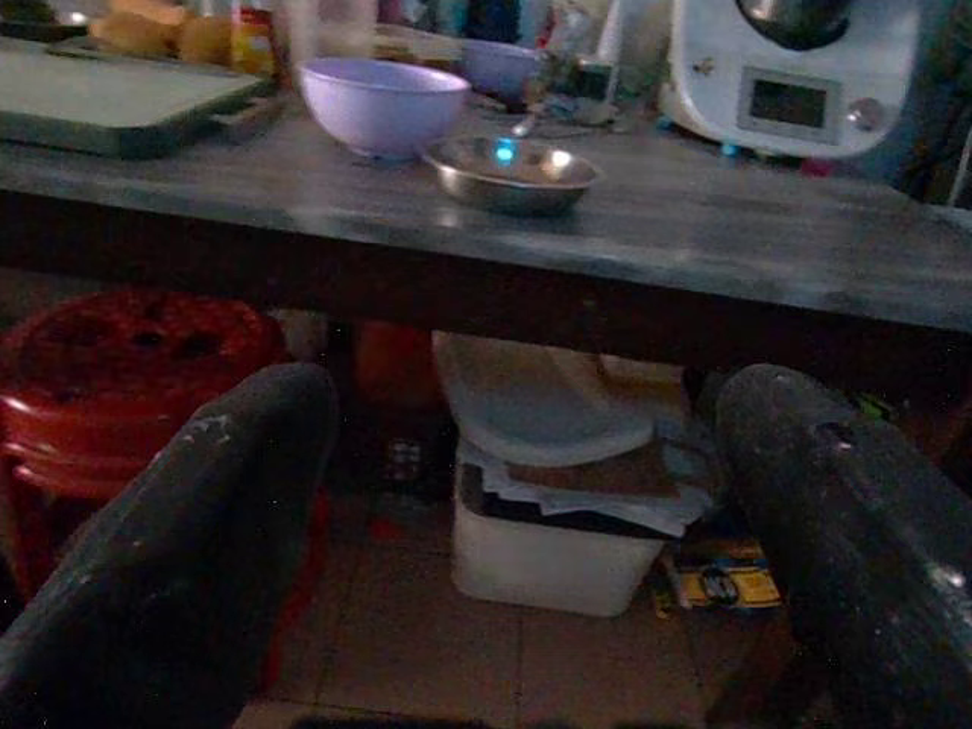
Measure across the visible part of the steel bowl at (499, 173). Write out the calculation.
Physical span: about 11.7 cm
Endpoints: (430, 163), (588, 188)
Span in pixels = sqrt((588 - 430)^2 + (188 - 163)^2) = 160 px
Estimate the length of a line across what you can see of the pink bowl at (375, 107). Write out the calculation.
Physical span: about 12.8 cm
Endpoints: (304, 98), (456, 119)
Span in pixels = sqrt((456 - 304)^2 + (119 - 98)^2) = 153 px
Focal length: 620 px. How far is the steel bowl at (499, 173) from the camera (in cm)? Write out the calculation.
Depth = focal length * physical span / span in pixels = 620 * 11.7 / 160 = 45.3 cm
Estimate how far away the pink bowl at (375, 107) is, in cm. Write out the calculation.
Depth = focal length * physical span / span in pixels = 620 * 12.8 / 153 = 51.9 cm
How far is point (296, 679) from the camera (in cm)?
84.9
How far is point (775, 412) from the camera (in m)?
0.085
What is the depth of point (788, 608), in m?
0.077
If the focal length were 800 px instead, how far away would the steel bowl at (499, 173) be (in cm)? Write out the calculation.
Depth = focal length * physical span / span in pixels = 800 * 11.7 / 160 = 58.5 cm
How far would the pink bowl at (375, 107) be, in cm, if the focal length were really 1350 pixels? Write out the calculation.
Depth = focal length * physical span / span in pixels = 1350 * 12.8 / 153 = 112.9 cm
